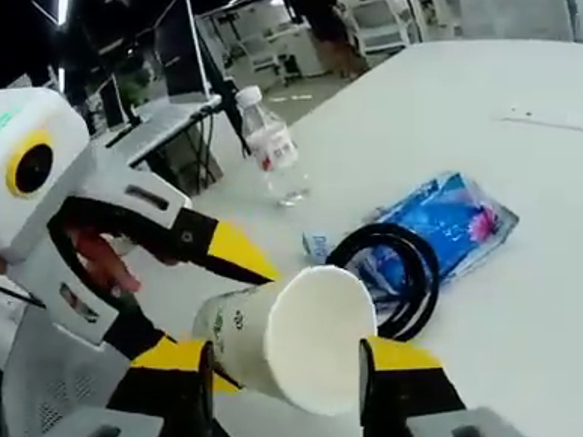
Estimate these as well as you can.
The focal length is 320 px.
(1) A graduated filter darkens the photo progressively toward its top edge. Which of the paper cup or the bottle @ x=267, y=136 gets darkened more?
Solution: The bottle.
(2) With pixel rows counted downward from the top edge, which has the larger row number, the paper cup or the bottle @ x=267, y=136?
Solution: The paper cup.
